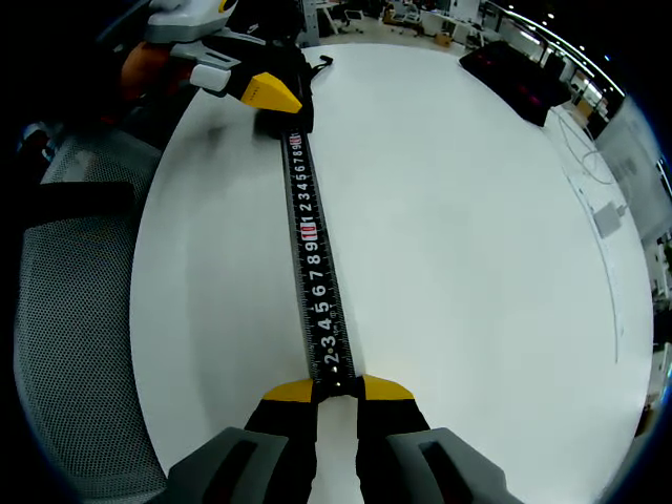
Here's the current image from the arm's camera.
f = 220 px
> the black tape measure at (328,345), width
2.1 cm.
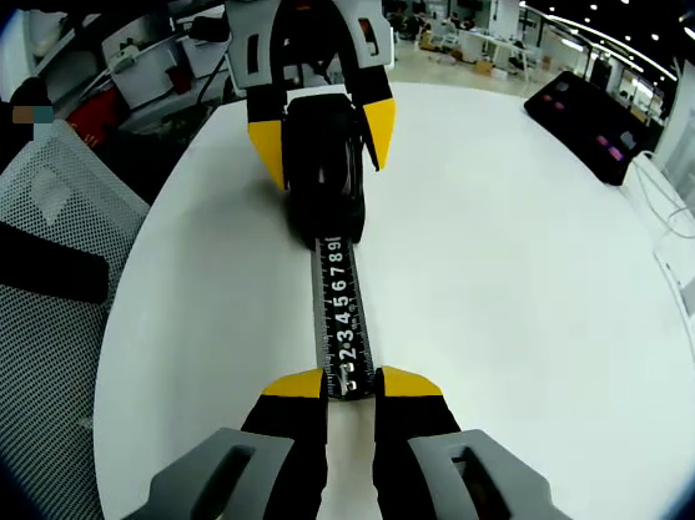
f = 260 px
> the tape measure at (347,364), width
2.5 cm.
